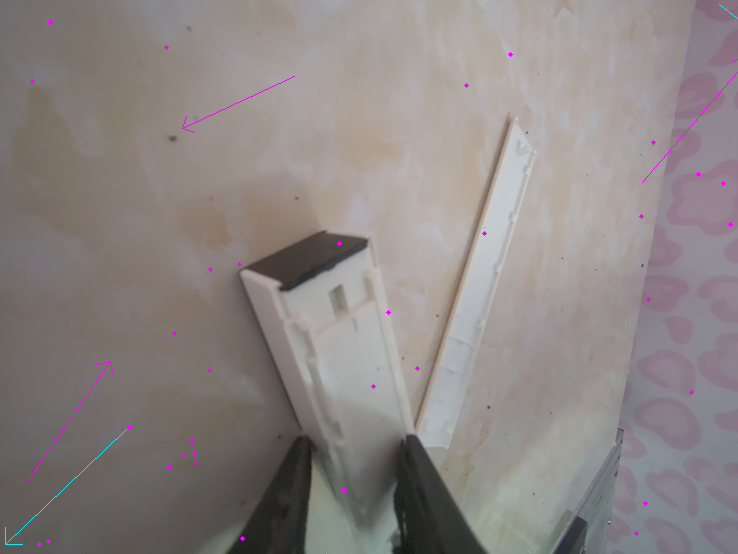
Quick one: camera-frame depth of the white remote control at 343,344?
0.074 m
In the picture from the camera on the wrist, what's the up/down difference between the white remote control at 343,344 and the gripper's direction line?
up: 0.041 m
